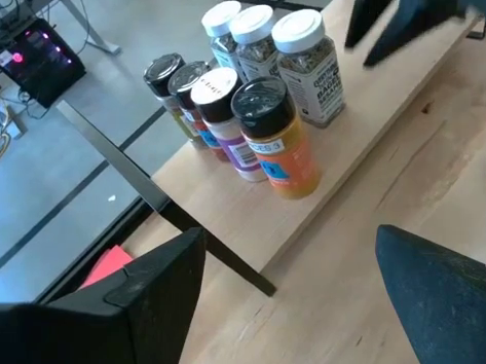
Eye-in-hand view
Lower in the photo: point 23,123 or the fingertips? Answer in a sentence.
The fingertips are lower in the photo.
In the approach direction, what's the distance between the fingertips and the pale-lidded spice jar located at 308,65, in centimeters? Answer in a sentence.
The approach depth from the fingertips to the pale-lidded spice jar located at 308,65 is about 20.8 cm.
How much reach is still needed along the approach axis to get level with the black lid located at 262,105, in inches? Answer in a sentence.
The forward distance from the fingertips along the tool axis to the black lid located at 262,105 is 5.6 in.
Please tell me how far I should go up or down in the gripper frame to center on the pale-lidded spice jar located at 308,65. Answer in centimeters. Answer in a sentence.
The gripper's vertical error to the pale-lidded spice jar located at 308,65, expressed in its own frame, is 5.4 cm up.
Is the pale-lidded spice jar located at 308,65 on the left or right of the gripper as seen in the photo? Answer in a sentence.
To bring the tool in line with the pale-lidded spice jar located at 308,65, nudge it right.
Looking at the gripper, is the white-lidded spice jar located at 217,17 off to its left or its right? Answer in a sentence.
To reach the white-lidded spice jar located at 217,17, the hand has to go left.
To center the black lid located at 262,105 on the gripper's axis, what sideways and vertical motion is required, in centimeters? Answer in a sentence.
To center the black lid located at 262,105 on the tool axis, the gripper moves 0.7 cm left and 2.8 cm up.
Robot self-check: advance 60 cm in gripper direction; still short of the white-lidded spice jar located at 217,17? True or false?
False
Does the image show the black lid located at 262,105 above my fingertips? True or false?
True.
